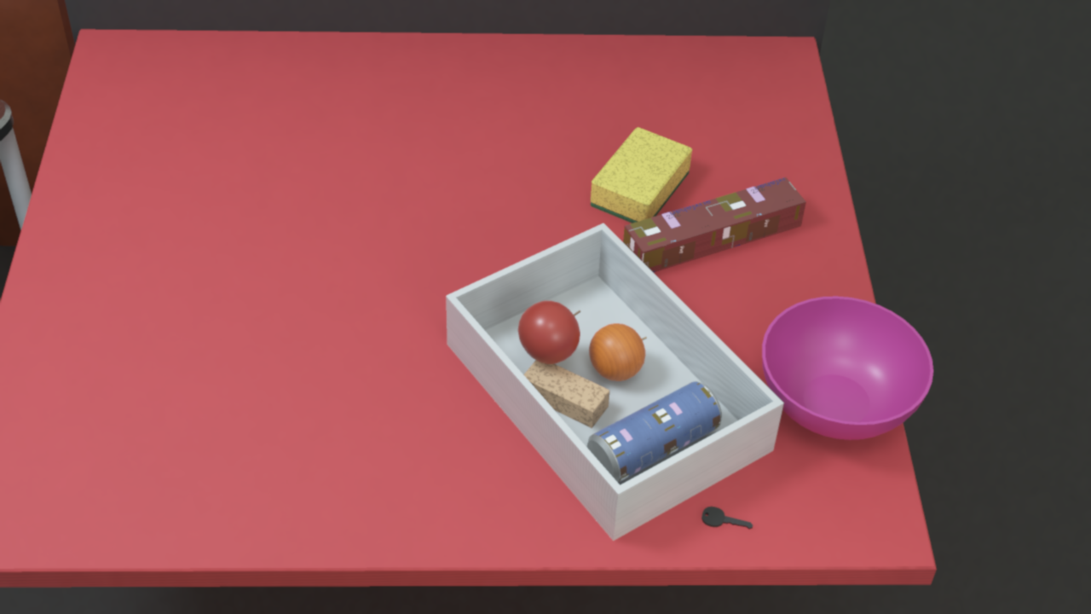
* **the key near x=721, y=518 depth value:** 5 ft
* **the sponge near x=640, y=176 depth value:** 6 ft
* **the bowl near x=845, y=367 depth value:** 5 ft
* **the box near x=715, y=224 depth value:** 6 ft
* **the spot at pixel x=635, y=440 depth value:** 5 ft
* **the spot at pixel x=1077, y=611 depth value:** 7 ft
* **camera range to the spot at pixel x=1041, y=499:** 8 ft
